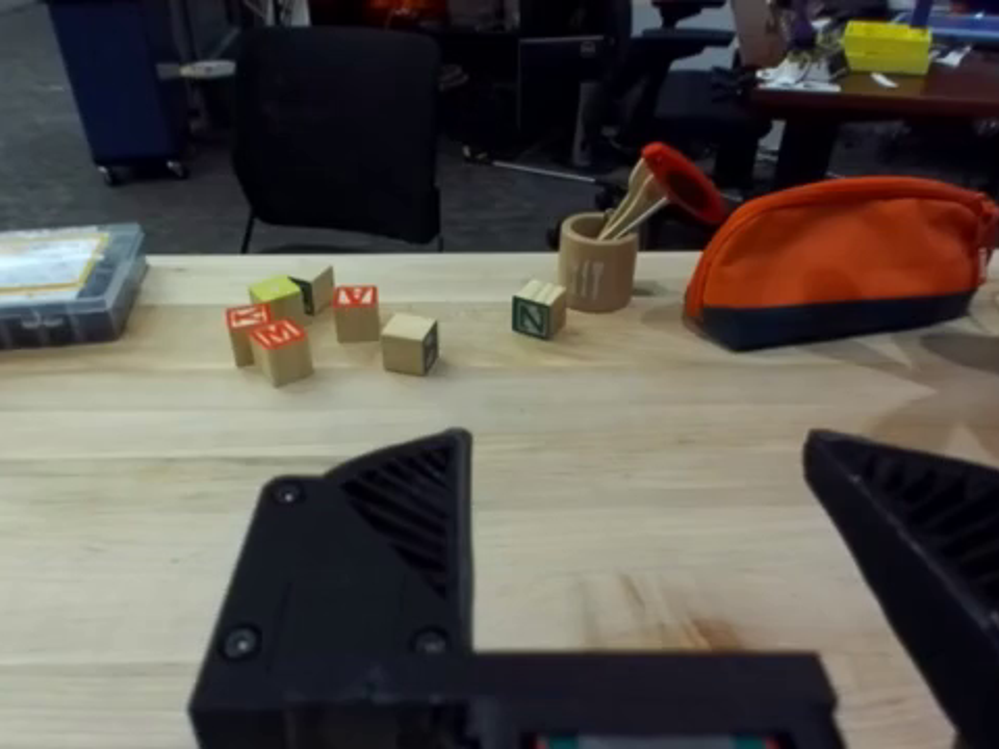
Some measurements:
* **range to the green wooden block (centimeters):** 54.2
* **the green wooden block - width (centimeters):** 3.9
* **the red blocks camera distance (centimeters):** 50.7
